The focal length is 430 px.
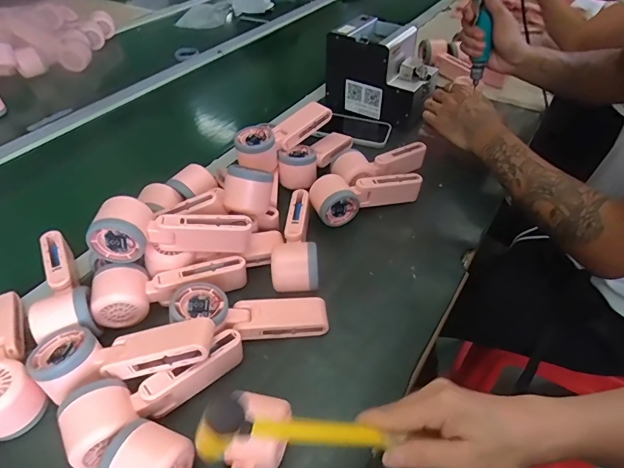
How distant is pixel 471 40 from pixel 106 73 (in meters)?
0.89

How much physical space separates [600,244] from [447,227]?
0.606ft

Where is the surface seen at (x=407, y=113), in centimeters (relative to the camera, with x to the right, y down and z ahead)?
(17.2, -21.6, 75.6)

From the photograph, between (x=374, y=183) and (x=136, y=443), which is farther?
(x=374, y=183)

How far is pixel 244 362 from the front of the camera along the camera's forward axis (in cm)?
46.3

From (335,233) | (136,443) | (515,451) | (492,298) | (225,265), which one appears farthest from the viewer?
(492,298)

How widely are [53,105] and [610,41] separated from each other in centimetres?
124.0

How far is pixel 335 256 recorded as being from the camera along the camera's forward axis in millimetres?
562

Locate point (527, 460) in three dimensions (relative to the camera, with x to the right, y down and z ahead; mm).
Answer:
(151, 158, 289)

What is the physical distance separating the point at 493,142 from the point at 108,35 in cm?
98.0

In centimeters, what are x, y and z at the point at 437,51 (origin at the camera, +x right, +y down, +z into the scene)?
(28.6, -41.4, 95.6)

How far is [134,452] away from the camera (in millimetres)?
360

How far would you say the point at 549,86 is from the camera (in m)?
0.74

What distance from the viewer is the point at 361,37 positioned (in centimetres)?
78.6

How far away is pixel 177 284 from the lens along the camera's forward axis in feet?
1.63

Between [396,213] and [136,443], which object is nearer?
[136,443]

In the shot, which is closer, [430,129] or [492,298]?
[430,129]

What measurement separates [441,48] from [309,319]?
0.76 meters

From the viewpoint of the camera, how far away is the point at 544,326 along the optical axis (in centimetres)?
70.8

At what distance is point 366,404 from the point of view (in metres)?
0.43

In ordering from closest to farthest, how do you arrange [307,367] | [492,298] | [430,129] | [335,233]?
[307,367] < [335,233] < [430,129] < [492,298]

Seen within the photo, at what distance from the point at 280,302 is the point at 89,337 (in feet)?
0.63

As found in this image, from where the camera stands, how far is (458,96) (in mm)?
668
